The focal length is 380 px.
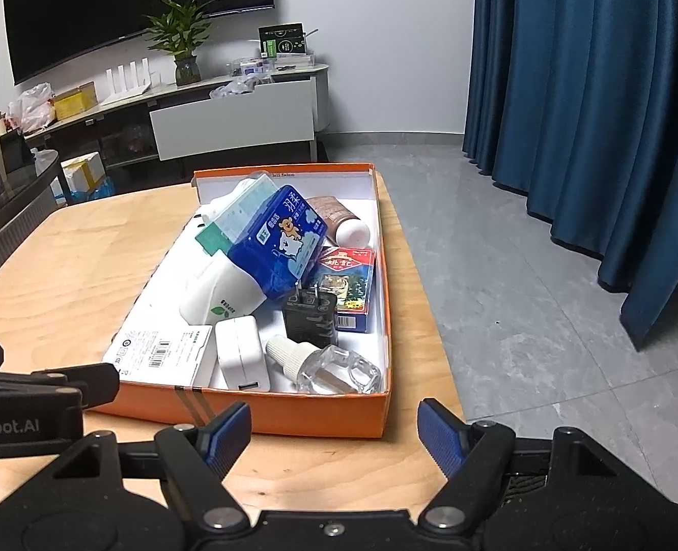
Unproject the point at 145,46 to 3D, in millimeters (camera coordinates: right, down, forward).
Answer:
(-884, -1105, 1371)

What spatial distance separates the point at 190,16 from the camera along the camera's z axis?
1.183 meters

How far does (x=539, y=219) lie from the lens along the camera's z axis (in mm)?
1255

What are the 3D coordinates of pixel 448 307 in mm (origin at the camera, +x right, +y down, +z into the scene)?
(266, 73, 893)

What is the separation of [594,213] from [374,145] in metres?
1.135

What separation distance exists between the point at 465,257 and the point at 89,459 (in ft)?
3.545

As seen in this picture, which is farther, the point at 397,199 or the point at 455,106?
the point at 455,106

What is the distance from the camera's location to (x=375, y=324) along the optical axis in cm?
28.6

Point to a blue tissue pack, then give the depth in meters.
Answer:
(276, 245), 0.279 meters

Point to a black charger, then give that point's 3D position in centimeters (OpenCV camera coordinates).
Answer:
[310,319], at (-1.8, 2.8, 24.5)

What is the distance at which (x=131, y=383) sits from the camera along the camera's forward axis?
0.194 metres

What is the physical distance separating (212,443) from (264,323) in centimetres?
20.5

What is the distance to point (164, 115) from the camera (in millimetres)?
1217

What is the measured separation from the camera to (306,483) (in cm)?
19.2

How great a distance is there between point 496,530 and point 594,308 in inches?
41.84

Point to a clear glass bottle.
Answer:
[332,367]

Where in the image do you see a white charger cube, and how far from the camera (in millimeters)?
[241,354], 216 millimeters

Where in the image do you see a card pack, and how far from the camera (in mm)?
(347,286), 301 mm

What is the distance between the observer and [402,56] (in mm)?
1571

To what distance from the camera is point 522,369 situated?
0.728 meters

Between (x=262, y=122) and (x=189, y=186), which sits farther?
(x=262, y=122)
